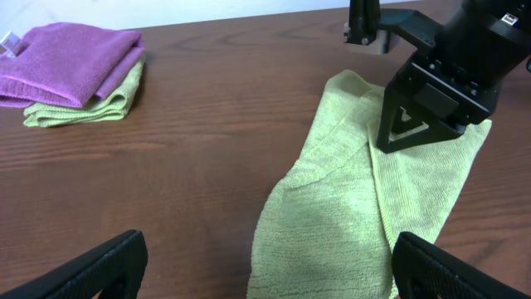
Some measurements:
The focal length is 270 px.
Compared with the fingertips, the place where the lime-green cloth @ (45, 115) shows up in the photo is higher.
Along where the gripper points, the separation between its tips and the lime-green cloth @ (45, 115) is 23.0cm.
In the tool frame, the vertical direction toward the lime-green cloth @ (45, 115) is down.
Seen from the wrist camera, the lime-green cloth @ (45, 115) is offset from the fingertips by 26.3cm to the left.
